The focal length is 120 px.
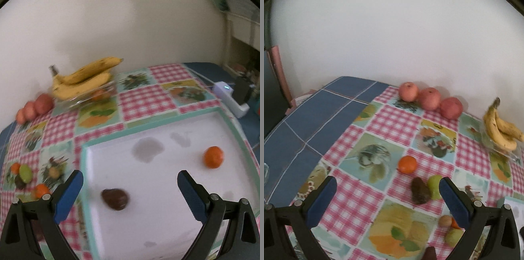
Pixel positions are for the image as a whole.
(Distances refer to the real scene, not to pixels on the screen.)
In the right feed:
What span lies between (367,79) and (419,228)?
0.570m

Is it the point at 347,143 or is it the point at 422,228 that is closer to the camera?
the point at 422,228

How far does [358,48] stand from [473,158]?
589 millimetres

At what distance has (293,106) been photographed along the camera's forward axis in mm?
600

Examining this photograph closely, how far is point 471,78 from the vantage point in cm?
33.8

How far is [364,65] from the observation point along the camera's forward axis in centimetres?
48.3

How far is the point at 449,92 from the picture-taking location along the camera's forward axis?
413 mm

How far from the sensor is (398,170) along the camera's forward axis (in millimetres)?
251

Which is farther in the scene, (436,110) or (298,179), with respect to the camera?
(436,110)

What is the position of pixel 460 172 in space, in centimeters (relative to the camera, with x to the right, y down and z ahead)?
(16.3, 9.7, 25.2)

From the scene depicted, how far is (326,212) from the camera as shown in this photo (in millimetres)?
170

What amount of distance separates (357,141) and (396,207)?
17.8 centimetres

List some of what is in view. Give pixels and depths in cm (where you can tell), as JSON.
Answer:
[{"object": "green fruit", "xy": [434, 187], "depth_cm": 20.0}, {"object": "dark avocado", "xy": [420, 191], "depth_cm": 19.3}, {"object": "checked tablecloth", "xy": [397, 122], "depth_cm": 34.1}, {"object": "small brown fruit", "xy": [445, 221], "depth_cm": 16.4}, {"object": "clear dish", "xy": [509, 154]}]

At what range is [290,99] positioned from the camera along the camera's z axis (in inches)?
40.59

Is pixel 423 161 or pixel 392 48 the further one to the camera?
pixel 392 48

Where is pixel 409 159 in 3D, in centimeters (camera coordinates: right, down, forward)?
(3.2, 5.8, 23.8)

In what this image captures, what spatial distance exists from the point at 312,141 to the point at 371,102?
223 mm

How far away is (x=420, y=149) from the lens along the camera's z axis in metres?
0.289
